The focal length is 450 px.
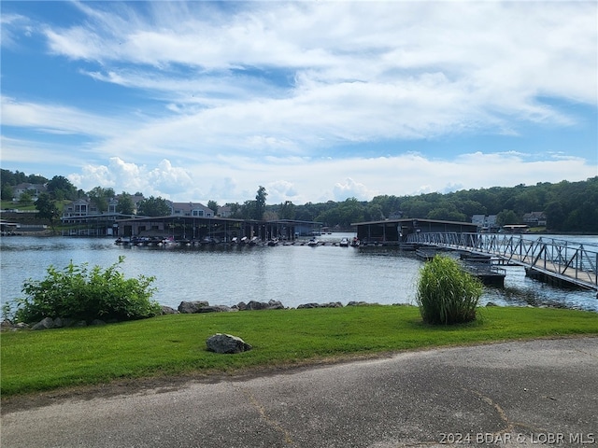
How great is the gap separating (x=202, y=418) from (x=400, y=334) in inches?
226

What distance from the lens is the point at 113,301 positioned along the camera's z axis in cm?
1389

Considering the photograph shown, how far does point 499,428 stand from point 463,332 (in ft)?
16.3

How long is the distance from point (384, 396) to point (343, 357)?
1.99 meters

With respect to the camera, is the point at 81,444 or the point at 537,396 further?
the point at 537,396

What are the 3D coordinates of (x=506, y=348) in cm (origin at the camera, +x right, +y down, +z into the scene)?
(407, 244, 884)

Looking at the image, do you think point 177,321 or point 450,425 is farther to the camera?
point 177,321

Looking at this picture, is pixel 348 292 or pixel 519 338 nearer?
pixel 519 338

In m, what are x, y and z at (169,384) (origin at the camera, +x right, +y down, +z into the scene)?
(-1.96, 2.43, 6.84)

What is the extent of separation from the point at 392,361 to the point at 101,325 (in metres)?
8.85

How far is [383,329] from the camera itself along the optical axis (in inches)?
436

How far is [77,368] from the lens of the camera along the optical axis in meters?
7.35

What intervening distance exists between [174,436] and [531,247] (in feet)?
113

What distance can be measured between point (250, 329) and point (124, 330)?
319 centimetres

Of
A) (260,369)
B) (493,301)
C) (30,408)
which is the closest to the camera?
(30,408)

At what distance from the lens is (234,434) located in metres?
5.22

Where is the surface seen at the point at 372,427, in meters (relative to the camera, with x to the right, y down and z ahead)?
(0.87, 2.43, 5.38)

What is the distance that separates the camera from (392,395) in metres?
6.35

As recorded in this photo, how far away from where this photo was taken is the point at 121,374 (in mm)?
7090

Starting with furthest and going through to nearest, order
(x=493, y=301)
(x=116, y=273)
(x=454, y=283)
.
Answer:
(x=493, y=301) → (x=116, y=273) → (x=454, y=283)

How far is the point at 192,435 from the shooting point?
519 cm

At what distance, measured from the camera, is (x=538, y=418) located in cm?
562

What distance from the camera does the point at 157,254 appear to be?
252ft
